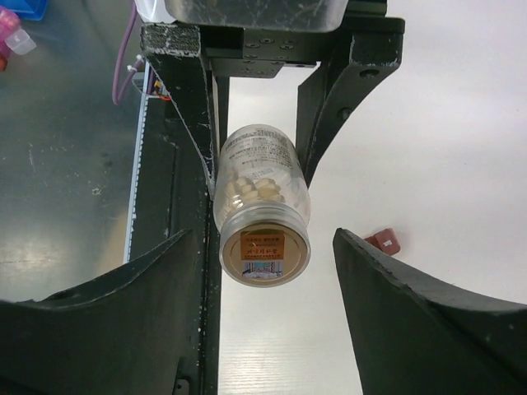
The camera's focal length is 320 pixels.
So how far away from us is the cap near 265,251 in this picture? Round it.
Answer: ~14 cm
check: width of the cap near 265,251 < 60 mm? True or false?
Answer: true
